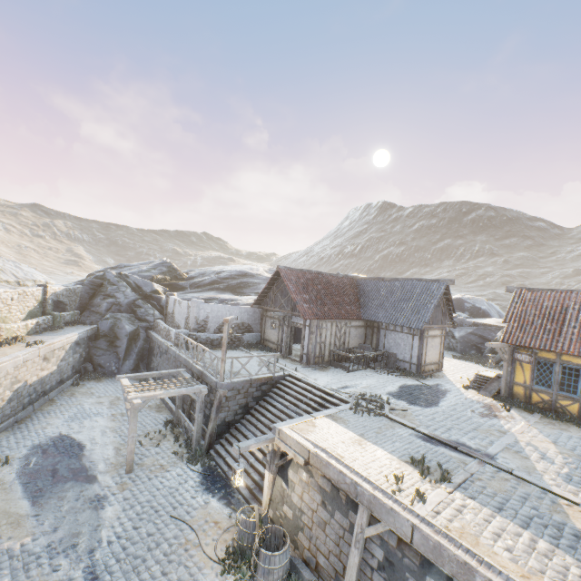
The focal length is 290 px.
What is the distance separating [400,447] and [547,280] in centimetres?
7882

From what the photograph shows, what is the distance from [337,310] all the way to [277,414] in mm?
8070

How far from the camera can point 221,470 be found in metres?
12.3

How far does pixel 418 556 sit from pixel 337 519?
218 centimetres

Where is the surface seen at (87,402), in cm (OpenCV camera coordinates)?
(-1218, 673, 1744)

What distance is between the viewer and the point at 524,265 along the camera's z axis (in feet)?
254

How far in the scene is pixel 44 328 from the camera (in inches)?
812

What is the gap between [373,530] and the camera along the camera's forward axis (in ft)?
22.4

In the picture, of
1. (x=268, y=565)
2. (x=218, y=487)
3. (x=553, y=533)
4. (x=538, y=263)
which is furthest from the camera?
(x=538, y=263)

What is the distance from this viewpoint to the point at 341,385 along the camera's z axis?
48.3ft

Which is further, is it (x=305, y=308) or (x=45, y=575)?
(x=305, y=308)

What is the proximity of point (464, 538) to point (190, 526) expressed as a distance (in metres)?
8.04

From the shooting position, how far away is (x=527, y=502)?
7.12 m

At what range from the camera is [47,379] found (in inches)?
676

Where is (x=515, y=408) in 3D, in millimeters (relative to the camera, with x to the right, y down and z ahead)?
(10605, 5549, 13711)

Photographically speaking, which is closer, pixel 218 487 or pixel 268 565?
pixel 268 565

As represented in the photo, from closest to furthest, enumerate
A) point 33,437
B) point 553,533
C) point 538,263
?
point 553,533, point 33,437, point 538,263

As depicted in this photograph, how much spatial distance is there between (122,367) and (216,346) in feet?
26.8

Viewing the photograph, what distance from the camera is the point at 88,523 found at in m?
9.19

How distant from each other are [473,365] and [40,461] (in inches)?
1041

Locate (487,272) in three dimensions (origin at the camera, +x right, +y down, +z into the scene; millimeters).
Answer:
(50637, -4540, 74500)

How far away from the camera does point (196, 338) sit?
19734 millimetres

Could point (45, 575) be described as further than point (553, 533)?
Yes
